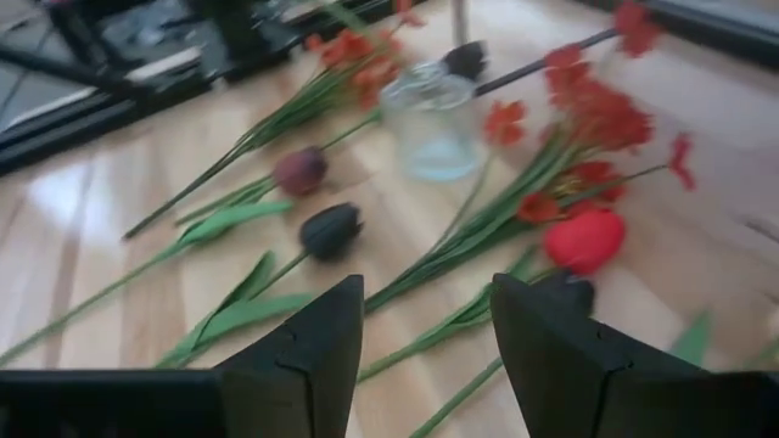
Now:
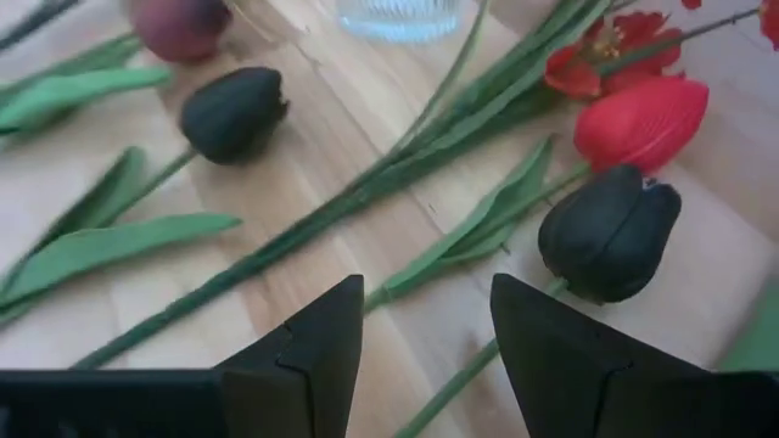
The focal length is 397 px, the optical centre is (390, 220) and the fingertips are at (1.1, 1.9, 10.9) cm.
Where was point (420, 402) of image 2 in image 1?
[433, 413]
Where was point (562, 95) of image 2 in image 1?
[533, 223]
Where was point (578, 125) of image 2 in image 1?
[545, 240]
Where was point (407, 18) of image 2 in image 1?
[440, 164]
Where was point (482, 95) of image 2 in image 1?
[483, 221]
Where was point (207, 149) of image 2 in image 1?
[315, 253]
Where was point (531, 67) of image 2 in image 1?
[513, 203]
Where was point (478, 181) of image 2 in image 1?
[482, 275]
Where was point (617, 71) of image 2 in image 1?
[576, 202]
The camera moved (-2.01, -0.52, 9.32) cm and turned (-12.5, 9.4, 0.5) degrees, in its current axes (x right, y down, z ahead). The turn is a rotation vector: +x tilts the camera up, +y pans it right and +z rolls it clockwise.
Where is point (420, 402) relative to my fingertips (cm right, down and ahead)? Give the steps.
Match in image 1: (433, 413)
Lens distortion: small
Corrected for the turn = (433, 413) rotated by (12.5, -9.4, -0.5) degrees = (368, 314)
Shift in y = 314 - 402 = -88 px
Pixels from centre = 314 - 220 = 94 px
Depth = (focal length * move down - pixels from centre * move ahead) / shift = (397 * (-0.52) - 94 * 9.32) / (-88) = (-206.44 - 876.08) / (-88) = -1082.52 / (-88) = 12.3 cm
Right of the camera = (x - centre x) * depth / focal length = (420 - 390) * 12.3 / 397 = 0.9 cm
Down from the camera = (y - centre y) * depth / focal length = (402 - 220) * 12.3 / 397 = 5.6 cm
From the fingertips = (right, down, depth) - fingertips = (0.9, 5.6, 12.3) - (1.1, 1.9, 10.9) = (-0.2, 3.7, 1.4) cm
Would the fingertips close on that exact spot? no
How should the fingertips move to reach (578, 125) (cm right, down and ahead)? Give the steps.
Match in image 1: (545, 240)
Lens distortion: small
Corrected for the turn = (545, 240) rotated by (12.5, -9.4, -0.5) degrees = (475, 153)
Shift in x = 475 - 578 = -103 px
Pixels from centre = 475 - 390 = 85 px
Depth = (focal length * move right - pixels from centre * move ahead) / shift = (397 * (-2.01) - 85 * 9.32) / (-103) = (-797.97 - 792.2) / (-103) = -1590.17 / (-103) = 15.4 cm
Right of the camera = (x - centre x) * depth / focal length = (578 - 390) * 15.4 / 397 = 7.3 cm
Down from the camera = (y - centre y) * depth / focal length = (125 - 220) * 15.4 / 397 = -3.7 cm
From the fingertips = (right, down, depth) - fingertips = (7.3, -3.7, 15.4) - (1.1, 1.9, 10.9) = (6.2, -5.6, 4.5) cm
Would the fingertips close on that exact spot? no
